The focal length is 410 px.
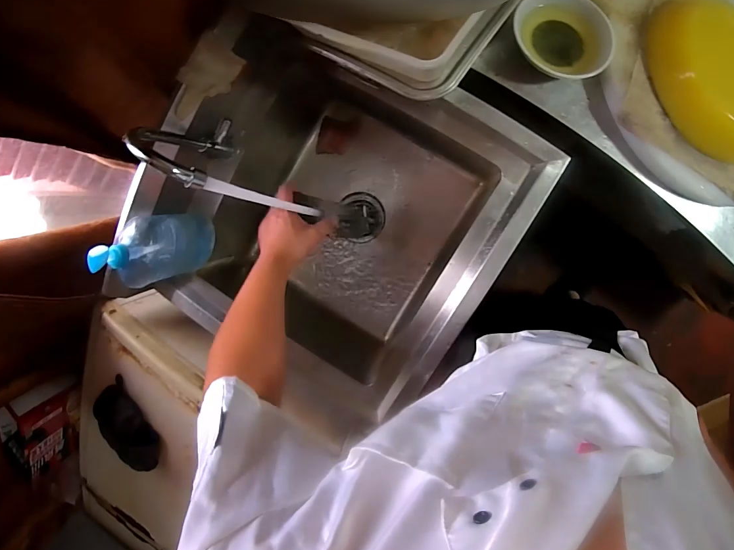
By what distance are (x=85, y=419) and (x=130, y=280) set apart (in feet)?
1.330

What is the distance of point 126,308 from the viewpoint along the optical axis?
71.7 cm

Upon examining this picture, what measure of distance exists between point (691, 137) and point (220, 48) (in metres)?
0.760

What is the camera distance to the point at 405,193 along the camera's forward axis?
904 millimetres

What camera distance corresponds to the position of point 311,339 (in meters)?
1.001

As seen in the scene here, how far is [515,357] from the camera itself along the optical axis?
1.354ft

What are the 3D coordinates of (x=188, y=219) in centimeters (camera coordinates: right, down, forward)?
(-32.1, -10.0, 66.8)

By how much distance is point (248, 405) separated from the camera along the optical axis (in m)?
0.374

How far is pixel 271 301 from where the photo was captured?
0.535 metres

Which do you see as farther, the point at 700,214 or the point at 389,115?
the point at 389,115

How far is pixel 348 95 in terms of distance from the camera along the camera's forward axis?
2.836 ft

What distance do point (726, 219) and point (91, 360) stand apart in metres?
1.285

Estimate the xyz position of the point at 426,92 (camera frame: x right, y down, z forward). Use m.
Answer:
(0.075, -0.255, 0.516)

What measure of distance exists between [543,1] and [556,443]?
0.584 m

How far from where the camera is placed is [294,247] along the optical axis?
1.994 ft

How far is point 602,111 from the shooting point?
0.559 metres

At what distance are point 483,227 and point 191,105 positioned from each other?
0.518 metres

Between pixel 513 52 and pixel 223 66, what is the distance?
47.0 centimetres

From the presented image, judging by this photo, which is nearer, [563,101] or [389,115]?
[563,101]

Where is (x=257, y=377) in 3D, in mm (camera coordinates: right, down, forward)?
(-129, 117, 449)
